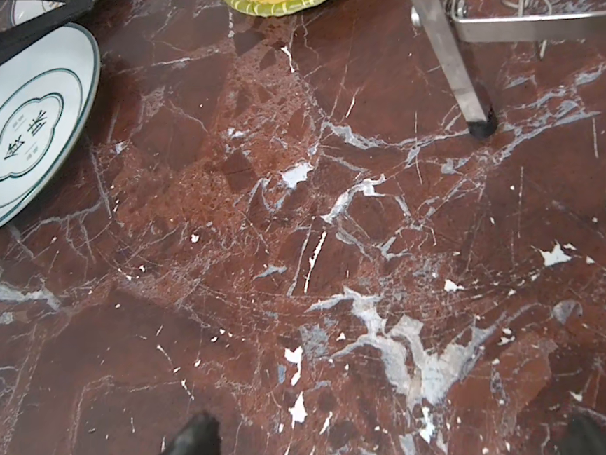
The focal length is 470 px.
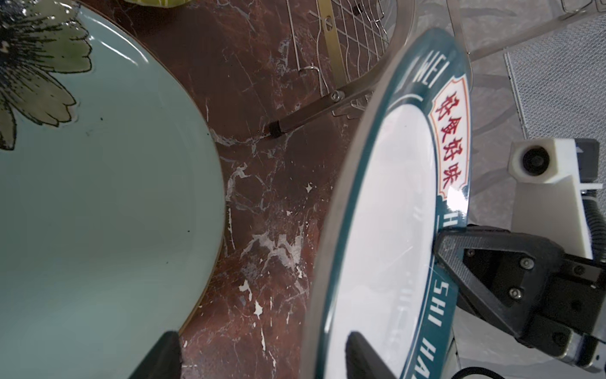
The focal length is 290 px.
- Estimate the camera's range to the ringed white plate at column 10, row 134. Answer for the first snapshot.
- 0.477m from the camera.
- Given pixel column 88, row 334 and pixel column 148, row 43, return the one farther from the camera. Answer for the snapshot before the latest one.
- Pixel column 148, row 43.
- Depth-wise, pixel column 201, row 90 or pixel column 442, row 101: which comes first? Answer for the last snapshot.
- Closer: pixel column 442, row 101
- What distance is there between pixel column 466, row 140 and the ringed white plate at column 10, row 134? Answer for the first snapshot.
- Best guess: 0.421m.
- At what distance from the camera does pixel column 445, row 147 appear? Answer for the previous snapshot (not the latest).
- Roughly 0.249m.
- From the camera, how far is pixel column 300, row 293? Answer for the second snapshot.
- Around 0.299m.
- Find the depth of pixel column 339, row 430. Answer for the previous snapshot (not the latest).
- 0.235m from the camera.
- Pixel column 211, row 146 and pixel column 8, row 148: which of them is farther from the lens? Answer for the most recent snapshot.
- It would be pixel column 211, row 146.
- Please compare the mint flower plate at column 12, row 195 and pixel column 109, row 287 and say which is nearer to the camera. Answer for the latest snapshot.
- The mint flower plate at column 12, row 195 is nearer.
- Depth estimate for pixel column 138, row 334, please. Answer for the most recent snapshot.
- Pixel column 138, row 334 sits about 0.152m away.
